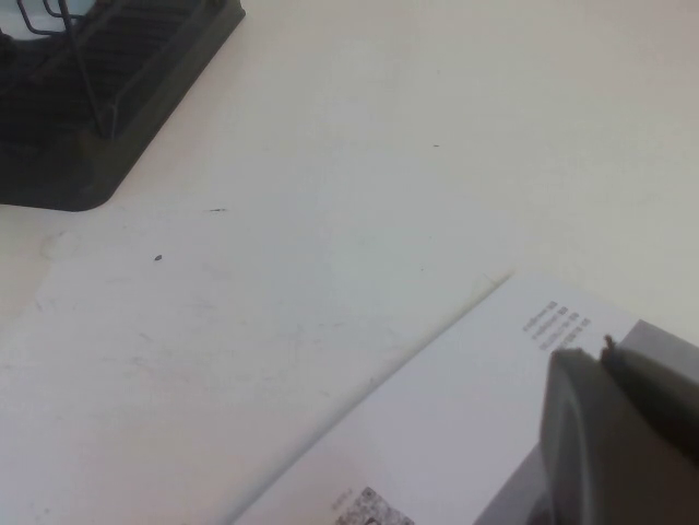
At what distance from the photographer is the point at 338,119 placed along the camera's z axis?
1.469ft

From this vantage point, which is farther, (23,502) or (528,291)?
(528,291)

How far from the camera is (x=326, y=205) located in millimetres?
371

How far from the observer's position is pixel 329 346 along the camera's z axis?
0.290 meters

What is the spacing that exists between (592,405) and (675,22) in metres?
0.591

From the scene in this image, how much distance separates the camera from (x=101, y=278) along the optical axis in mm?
325

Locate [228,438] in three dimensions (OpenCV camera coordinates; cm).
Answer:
(-4.3, 6.5, 25.4)

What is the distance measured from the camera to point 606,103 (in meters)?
0.460

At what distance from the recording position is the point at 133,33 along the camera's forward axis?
0.475 metres

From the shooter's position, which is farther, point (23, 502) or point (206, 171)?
point (206, 171)

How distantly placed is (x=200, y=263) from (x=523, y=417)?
0.172 meters

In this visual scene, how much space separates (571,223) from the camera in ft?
1.167

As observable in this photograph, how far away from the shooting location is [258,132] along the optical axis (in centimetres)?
43.5

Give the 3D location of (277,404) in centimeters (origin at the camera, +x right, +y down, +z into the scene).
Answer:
(-2.5, 5.4, 26.5)

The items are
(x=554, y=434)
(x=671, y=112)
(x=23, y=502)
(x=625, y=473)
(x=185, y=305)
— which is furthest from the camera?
(x=671, y=112)

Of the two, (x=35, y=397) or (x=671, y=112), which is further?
(x=671, y=112)

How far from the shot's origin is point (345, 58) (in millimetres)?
524

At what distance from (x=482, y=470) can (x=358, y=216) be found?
0.166 meters

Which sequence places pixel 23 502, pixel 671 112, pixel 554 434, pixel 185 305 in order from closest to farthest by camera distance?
pixel 554 434, pixel 23 502, pixel 185 305, pixel 671 112

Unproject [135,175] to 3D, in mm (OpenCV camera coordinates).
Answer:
(-122, -56, 396)

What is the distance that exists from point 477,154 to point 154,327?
0.225 m

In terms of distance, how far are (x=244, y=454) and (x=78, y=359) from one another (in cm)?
8.9

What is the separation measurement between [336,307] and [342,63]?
0.902 ft
